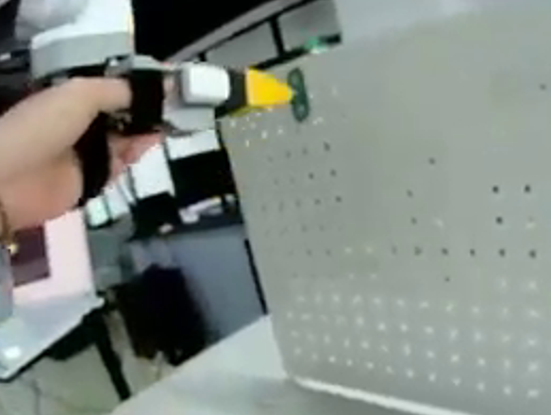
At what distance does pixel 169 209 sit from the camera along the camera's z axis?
120.72 inches

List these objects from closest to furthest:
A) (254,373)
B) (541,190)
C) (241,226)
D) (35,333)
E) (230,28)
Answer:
(541,190)
(254,373)
(35,333)
(241,226)
(230,28)

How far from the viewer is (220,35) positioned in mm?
4485

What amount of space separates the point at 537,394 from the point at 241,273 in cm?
217.1

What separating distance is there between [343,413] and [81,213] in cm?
60.9

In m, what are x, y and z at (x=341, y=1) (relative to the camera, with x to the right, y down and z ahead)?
(0.389, -1.421, 2.805)

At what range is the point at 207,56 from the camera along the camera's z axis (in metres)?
4.721

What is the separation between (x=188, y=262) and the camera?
8.833 ft

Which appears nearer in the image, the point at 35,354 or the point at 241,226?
the point at 35,354

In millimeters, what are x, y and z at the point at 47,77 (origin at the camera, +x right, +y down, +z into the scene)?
(-137, -87, 243)

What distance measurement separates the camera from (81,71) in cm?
25.1

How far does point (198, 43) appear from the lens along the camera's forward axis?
4694mm

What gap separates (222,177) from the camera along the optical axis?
3.247 meters

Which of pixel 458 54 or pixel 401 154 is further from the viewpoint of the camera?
pixel 401 154

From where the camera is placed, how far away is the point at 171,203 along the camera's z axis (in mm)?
3073

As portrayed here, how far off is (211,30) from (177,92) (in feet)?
14.790

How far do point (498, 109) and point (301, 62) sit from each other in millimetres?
193

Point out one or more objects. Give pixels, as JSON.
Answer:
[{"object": "green hook", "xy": [298, 94]}]
